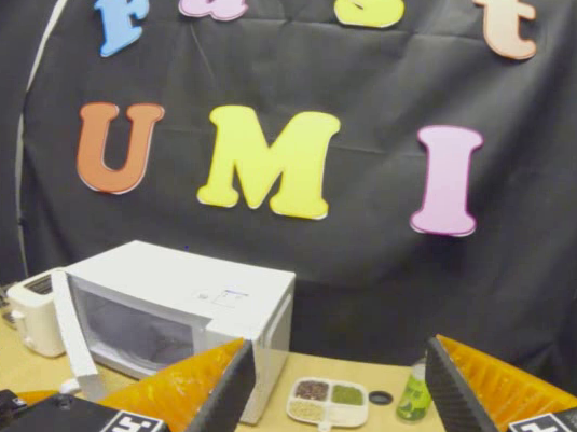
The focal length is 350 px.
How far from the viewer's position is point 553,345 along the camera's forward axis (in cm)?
75.2

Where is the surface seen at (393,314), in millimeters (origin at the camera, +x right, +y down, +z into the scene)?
(284, 312, 889)

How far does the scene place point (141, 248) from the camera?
83.7cm

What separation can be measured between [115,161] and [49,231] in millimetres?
480

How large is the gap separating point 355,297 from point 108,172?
86.3 centimetres

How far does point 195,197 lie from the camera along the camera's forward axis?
956 mm

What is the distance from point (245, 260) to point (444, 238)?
557mm

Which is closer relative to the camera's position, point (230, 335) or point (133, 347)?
point (230, 335)

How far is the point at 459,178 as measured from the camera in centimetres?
79.7

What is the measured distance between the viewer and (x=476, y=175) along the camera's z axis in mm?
779

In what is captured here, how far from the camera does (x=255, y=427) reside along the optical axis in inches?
20.96

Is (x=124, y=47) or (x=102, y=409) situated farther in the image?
(x=124, y=47)

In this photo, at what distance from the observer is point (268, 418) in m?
0.562

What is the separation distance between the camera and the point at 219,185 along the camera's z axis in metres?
0.954

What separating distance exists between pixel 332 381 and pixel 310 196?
53.5 cm

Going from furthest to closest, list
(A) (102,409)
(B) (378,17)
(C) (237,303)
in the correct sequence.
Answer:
(B) (378,17) > (C) (237,303) > (A) (102,409)

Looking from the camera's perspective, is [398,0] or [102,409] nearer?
[102,409]

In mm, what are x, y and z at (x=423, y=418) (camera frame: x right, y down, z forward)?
(249, 461, 532)

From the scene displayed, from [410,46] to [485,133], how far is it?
337 millimetres

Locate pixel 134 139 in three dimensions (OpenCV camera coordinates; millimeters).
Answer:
(-473, -256, 945)

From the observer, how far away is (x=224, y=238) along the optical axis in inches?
38.87

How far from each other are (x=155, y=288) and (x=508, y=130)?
917 mm

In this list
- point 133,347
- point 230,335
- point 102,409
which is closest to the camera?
point 102,409
